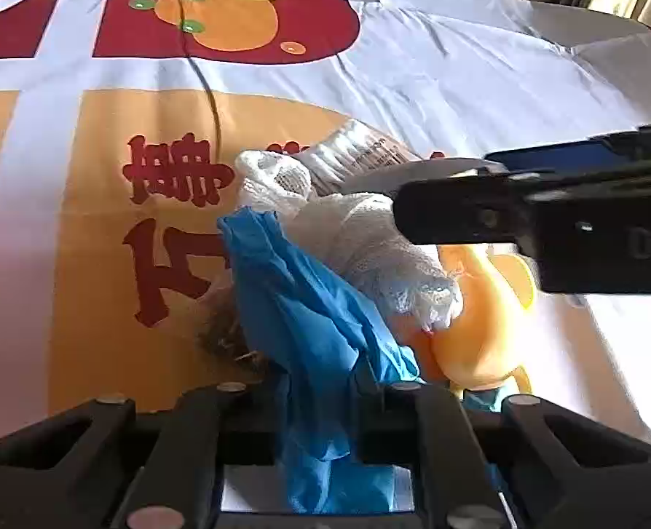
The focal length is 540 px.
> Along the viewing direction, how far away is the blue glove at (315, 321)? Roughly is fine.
14 cm
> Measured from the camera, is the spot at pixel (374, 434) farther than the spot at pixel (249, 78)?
no
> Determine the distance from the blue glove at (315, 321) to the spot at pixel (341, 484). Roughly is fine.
5 cm
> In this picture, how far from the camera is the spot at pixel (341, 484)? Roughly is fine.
15 cm
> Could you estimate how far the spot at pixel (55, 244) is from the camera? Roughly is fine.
21 cm
